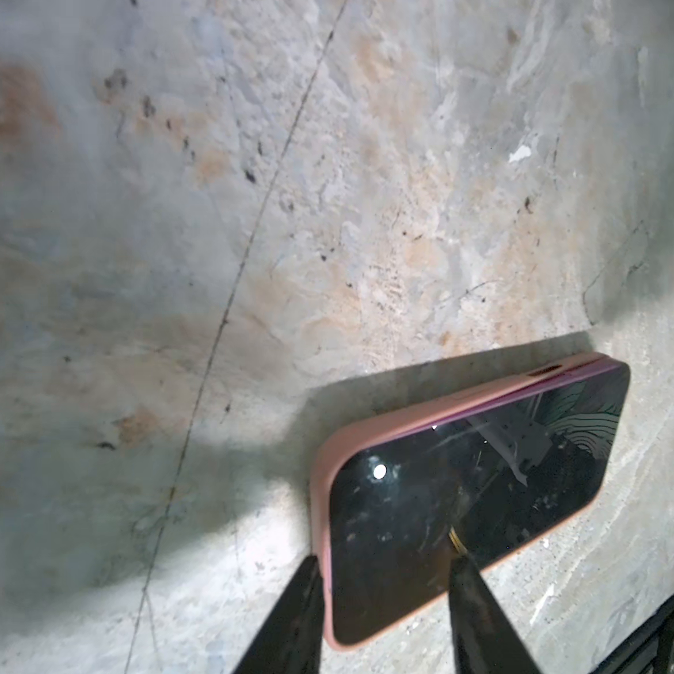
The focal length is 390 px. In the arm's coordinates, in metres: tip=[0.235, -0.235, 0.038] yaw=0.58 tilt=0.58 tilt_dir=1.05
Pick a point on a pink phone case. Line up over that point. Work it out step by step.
Pink phone case: at (478, 399)
Where the gripper would land: (343, 530)
Offset right in the image ≈ 0.049 m
Offset up in the image ≈ 0.029 m
Image right, in the arm's axes = (cos(yaw), sin(yaw)) = (cos(0.58), sin(0.58)) = (0.836, 0.548)
Image up, in the arm's axes = (-sin(yaw), cos(yaw)) = (-0.548, 0.836)
Move = offset right · image right + offset up · image up = 0.049 · (0.836, 0.548) + 0.029 · (-0.548, 0.836) = (0.025, 0.051) m
Target = tip + move = (0.235, -0.235) + (0.025, 0.051) = (0.260, -0.184) m
Distance to move = √(0.025² + 0.051²) = 0.057 m
Lined up before moving (within 0.02 m)? 0.057 ≥ 0.02, so no
